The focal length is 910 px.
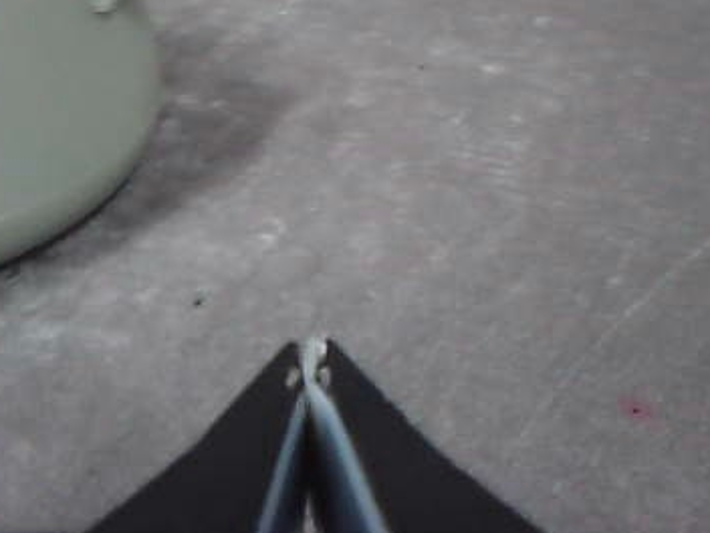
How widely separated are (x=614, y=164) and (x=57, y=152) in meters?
0.253

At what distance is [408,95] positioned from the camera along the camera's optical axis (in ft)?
1.608

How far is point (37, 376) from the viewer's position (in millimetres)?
313

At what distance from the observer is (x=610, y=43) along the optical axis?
1.794 ft

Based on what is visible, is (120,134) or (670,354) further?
(120,134)

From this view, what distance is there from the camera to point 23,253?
13.85 inches

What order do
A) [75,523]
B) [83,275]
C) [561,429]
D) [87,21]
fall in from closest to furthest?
[75,523] < [561,429] < [87,21] < [83,275]

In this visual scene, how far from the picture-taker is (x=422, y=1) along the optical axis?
1.981 feet

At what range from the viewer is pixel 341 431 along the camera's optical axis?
102mm

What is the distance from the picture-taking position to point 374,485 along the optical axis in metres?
0.091

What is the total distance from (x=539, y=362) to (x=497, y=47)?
0.909 ft

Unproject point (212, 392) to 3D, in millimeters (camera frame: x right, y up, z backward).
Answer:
(-48, -42, -308)

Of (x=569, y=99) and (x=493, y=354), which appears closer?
(x=493, y=354)

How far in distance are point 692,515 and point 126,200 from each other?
0.256 metres

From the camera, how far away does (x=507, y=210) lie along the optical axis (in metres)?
0.399

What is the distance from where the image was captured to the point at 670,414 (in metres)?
0.304

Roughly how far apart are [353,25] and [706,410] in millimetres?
351

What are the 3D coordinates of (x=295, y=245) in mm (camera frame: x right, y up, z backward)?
(-25, 9, -376)

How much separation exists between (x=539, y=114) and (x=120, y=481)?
29.4 centimetres

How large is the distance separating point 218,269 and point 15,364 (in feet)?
0.280

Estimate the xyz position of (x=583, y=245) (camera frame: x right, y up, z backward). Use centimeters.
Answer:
(9.4, 0.9, -37.9)

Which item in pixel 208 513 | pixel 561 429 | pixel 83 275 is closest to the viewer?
pixel 208 513

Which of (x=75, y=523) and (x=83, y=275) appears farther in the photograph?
(x=83, y=275)
